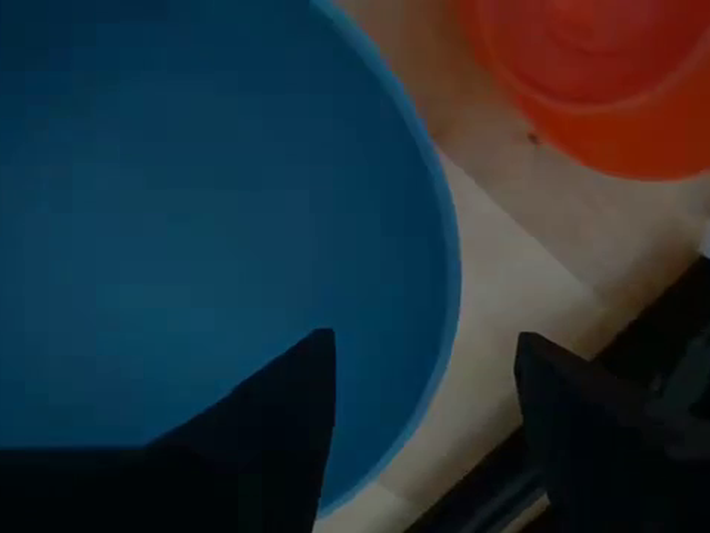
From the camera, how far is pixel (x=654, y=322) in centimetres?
Roughly 20.0cm.
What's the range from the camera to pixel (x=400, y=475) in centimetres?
Roughly 23.4cm.
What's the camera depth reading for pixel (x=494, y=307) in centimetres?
Roughly 19.7cm.
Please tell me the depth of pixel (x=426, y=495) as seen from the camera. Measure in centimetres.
Roughly 24.1cm.
